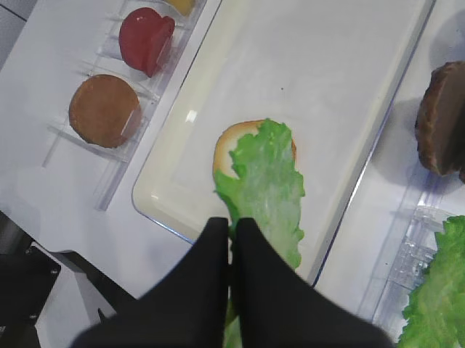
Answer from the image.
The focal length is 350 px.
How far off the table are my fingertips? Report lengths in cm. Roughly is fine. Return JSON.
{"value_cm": 24}
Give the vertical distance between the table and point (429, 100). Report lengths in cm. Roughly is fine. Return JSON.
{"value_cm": 9}
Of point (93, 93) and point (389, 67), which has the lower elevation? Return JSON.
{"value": "point (389, 67)"}
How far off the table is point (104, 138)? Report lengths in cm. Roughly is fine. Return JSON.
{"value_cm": 5}
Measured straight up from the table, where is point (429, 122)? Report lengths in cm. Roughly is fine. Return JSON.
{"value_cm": 9}
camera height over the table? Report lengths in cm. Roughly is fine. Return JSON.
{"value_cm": 35}
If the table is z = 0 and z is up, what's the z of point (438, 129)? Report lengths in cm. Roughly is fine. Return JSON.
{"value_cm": 8}
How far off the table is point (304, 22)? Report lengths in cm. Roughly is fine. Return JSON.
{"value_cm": 0}
